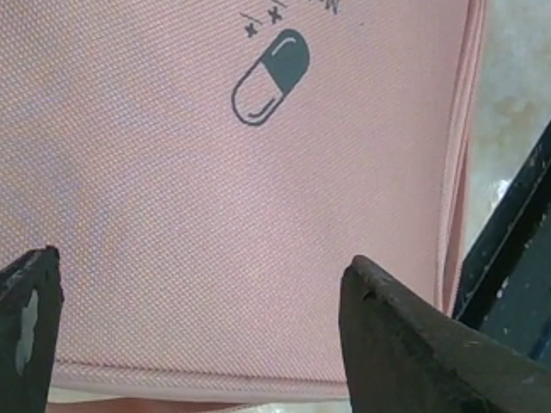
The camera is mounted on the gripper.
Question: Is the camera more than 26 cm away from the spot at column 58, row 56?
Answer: nope

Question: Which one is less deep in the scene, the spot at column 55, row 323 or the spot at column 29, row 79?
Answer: the spot at column 55, row 323

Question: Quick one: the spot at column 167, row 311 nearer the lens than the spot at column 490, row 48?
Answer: yep

